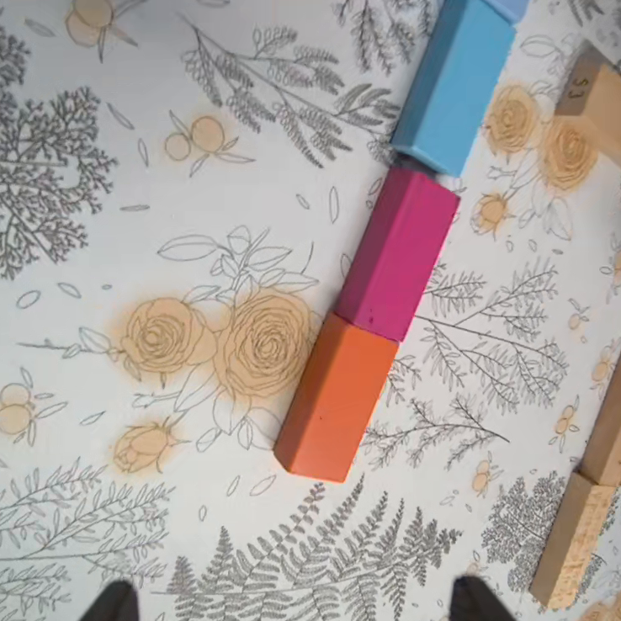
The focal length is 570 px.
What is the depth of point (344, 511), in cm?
25.8
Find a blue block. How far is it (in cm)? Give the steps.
Location: (449, 98)
Opposite edges: (418, 68), (491, 96)
Size in the image = sqrt((491 - 418)^2 + (96 - 68)^2) = 78 px
Real size ≈ 3.1 cm
Depth = focal length * real size / size in the image = 570 * 3.1 / 78 = 22.7 cm
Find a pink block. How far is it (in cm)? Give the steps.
Location: (416, 206)
Opposite edges: (366, 329), (429, 177)
Size in the image = sqrt((429 - 366)^2 + (329 - 177)^2) = 165 px
Real size ≈ 6.0 cm
Depth = focal length * real size / size in the image = 570 * 6.0 / 165 = 20.7 cm
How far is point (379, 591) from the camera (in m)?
0.282
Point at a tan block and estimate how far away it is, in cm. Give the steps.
Location: (584, 507)
Opposite edges: (547, 607), (593, 483)
Size in the image = sqrt((593 - 547)^2 + (607 - 483)^2) = 132 px
Real size ≈ 7.4 cm
Depth = focal length * real size / size in the image = 570 * 7.4 / 132 = 32.0 cm
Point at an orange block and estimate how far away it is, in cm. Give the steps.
Location: (348, 363)
Opposite edges: (305, 475), (363, 330)
Size in the image = sqrt((363 - 305)^2 + (475 - 330)^2) = 156 px
Real size ≈ 5.9 cm
Depth = focal length * real size / size in the image = 570 * 5.9 / 156 = 21.6 cm
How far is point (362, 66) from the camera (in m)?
0.210
